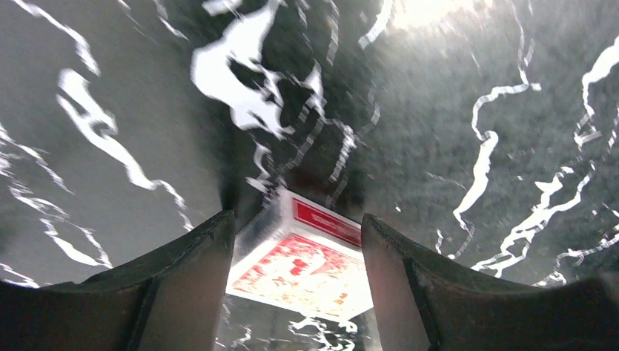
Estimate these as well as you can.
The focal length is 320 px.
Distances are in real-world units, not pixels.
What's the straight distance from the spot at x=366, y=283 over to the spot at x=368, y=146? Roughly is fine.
0.07 meters.
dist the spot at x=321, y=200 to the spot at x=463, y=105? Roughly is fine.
0.07 meters.
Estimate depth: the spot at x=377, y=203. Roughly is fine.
0.15 meters.
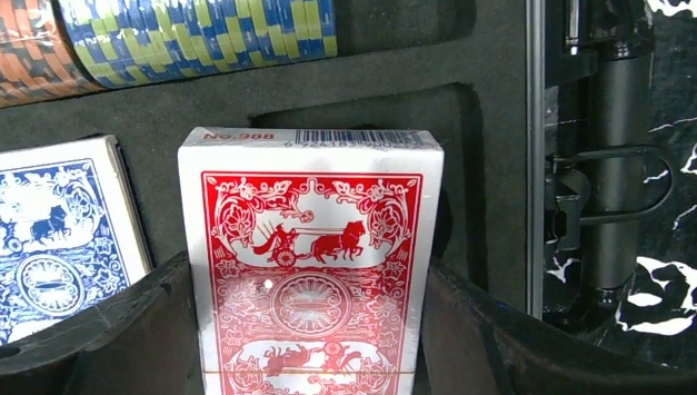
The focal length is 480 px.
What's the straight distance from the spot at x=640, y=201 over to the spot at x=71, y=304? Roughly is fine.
0.21 meters.
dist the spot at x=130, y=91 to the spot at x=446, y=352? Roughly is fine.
0.11 meters.
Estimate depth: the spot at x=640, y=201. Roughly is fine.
0.19 meters.
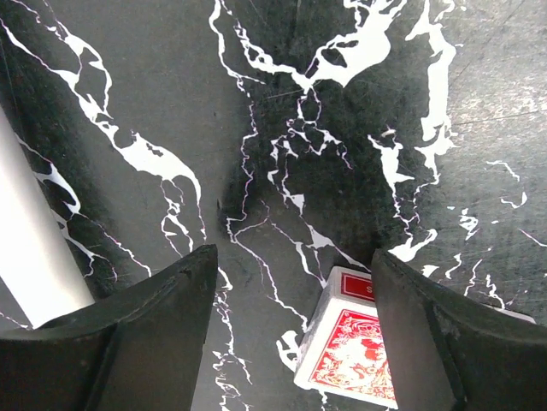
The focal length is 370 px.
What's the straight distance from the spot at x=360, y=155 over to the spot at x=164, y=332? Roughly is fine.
0.08 meters.
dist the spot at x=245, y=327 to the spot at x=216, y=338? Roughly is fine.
0.02 meters.
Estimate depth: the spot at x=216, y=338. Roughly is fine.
0.20 meters.
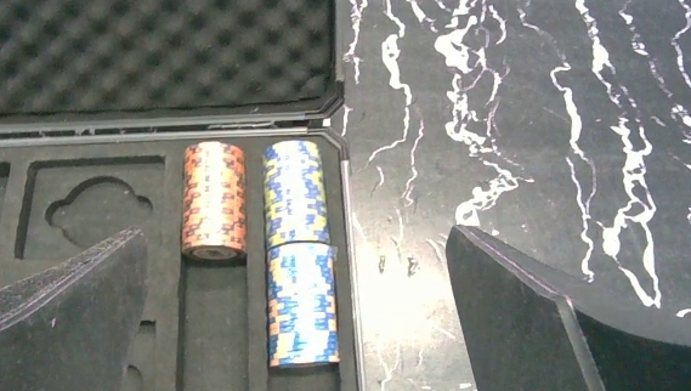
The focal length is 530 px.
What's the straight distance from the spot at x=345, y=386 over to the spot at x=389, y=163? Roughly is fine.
0.17 meters.
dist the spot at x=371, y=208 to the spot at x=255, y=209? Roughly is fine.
0.10 meters.
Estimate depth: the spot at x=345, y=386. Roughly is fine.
0.30 meters.
